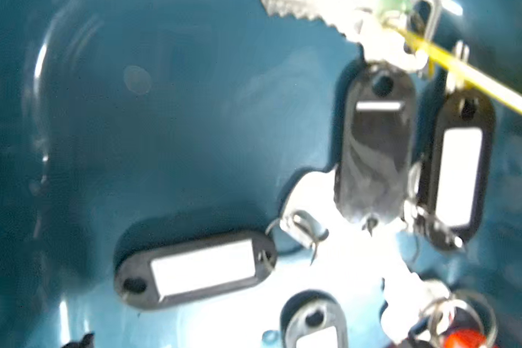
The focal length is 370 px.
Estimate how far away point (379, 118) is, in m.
0.108
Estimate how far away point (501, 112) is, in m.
0.113
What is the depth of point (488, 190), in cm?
12.4
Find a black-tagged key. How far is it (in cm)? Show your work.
Location: (212, 266)
Opposite edges: (115, 287), (276, 253)
Size in pixels = sqrt((276 - 115)**2 + (287 - 253)**2) = 165 px
True size ~ 5.0 cm
Depth = focal length * true size / size in pixels = 370 * 5.0 / 165 = 11.2 cm
